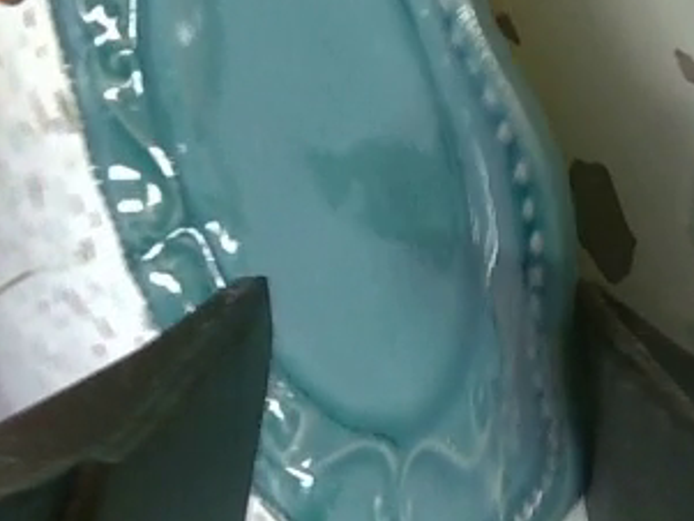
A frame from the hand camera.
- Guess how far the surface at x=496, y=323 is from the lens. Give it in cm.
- 12.7 cm.
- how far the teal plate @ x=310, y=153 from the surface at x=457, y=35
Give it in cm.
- 9.0 cm.
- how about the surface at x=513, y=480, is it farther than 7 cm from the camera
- Yes.
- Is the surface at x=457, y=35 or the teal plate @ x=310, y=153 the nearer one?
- The surface at x=457, y=35.
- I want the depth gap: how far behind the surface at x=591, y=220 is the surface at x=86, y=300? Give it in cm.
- 31.4 cm.
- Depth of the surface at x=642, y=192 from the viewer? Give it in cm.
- 13.1 cm.
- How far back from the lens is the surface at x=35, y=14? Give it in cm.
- 35.4 cm.
